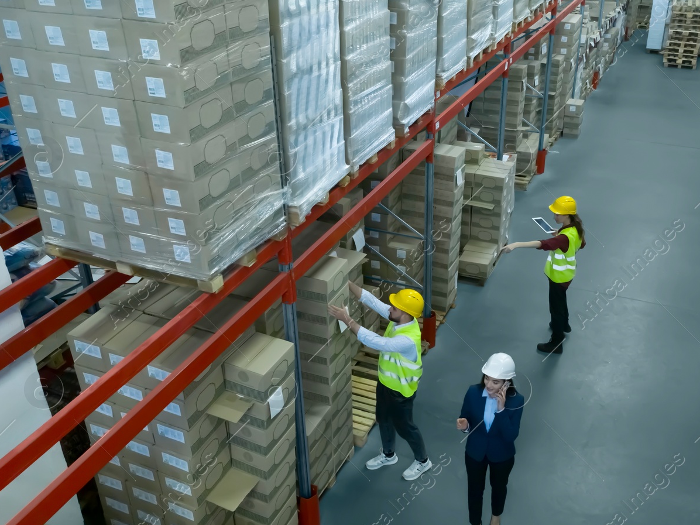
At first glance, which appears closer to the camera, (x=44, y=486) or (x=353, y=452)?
(x=44, y=486)

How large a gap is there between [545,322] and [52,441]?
6.09 metres

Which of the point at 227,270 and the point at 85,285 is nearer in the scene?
the point at 227,270

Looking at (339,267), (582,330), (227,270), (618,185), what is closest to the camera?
(227,270)

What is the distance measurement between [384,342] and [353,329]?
11.4 inches

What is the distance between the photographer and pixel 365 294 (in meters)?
5.90

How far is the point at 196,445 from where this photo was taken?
14.9 ft

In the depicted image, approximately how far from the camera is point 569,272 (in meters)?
7.18

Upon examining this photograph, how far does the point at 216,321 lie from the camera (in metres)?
4.70

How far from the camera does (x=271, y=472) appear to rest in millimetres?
4880

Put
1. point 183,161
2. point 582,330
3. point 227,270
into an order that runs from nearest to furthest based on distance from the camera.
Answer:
point 183,161, point 227,270, point 582,330

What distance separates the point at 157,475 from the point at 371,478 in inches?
80.5

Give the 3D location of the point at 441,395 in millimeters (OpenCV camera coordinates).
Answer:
(909, 1332, 6937)

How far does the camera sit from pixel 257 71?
12.8 ft

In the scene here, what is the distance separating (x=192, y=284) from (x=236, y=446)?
1429 mm

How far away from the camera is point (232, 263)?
418 cm

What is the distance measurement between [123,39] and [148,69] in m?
0.18

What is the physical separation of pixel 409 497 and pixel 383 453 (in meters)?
0.51

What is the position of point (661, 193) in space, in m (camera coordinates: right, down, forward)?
(5.04, -1.12, 11.06)

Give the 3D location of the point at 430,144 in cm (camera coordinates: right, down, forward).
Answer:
(80, -117, 695)

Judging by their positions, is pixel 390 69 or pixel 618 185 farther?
pixel 618 185

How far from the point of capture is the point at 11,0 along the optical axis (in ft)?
11.9

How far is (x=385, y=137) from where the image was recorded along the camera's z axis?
19.0 feet
